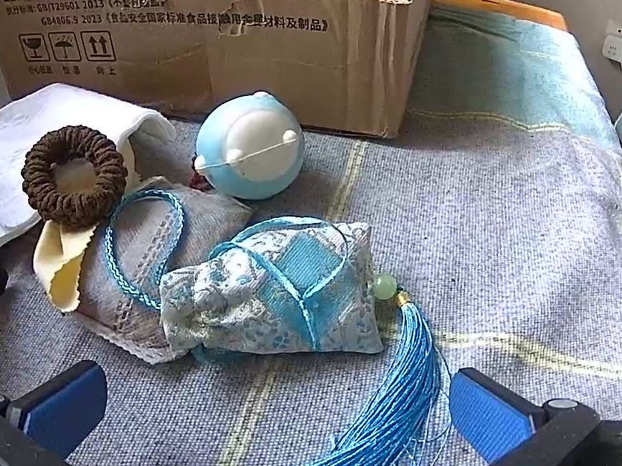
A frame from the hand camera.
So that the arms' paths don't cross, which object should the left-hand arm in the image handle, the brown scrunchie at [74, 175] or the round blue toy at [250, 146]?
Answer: the brown scrunchie
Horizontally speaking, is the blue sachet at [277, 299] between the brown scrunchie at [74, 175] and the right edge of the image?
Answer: yes
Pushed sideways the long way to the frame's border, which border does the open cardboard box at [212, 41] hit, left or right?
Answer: right
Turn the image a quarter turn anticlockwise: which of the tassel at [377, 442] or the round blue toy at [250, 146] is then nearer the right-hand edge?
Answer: the tassel
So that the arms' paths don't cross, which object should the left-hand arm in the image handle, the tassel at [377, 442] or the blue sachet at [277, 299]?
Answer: the blue sachet
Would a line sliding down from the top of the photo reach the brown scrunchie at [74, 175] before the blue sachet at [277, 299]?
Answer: yes
